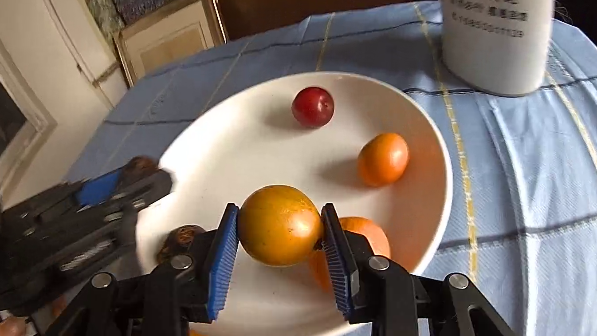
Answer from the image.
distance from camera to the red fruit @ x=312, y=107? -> Its depth is about 24.4 centimeters.
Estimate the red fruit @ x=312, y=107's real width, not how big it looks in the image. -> About 3.9 centimeters across.
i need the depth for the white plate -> The white plate sits about 28.2 centimeters away.
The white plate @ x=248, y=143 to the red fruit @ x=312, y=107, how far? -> My estimate is 8.0 centimeters.
